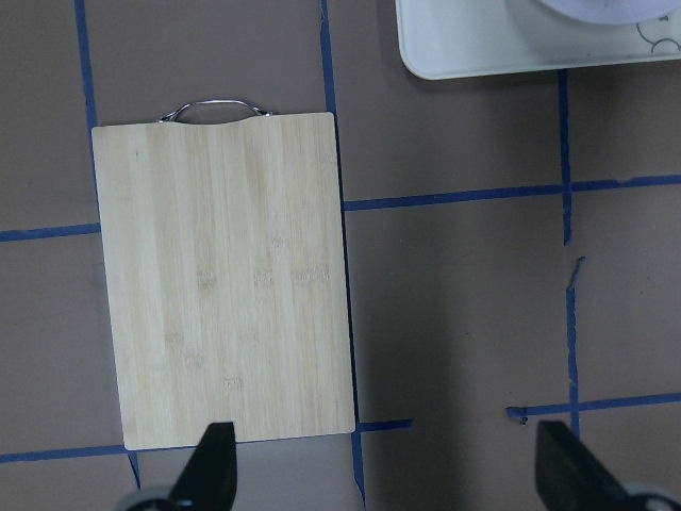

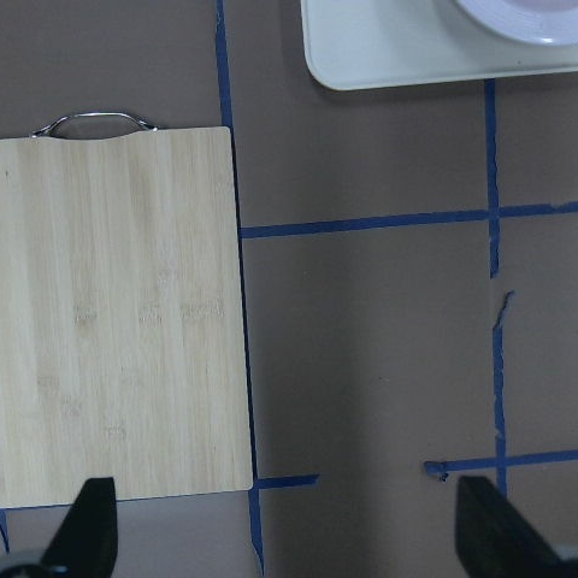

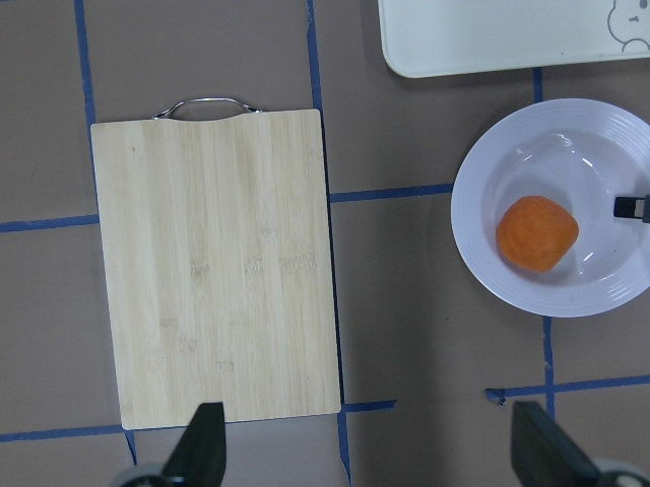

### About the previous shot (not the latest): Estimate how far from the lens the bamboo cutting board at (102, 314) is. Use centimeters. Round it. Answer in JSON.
{"estimate_cm": 51}

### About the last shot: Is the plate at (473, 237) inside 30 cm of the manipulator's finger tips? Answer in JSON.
{"estimate": false}

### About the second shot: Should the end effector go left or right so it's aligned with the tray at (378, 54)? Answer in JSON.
{"estimate": "right"}

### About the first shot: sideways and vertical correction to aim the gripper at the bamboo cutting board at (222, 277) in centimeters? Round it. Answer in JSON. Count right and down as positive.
{"right_cm": -14, "down_cm": 0}

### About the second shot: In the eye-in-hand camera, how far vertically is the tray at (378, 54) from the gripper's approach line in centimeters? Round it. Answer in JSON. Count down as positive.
{"down_cm": -23}

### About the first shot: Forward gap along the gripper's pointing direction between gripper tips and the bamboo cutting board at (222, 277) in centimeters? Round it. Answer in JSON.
{"estimate_cm": 35}

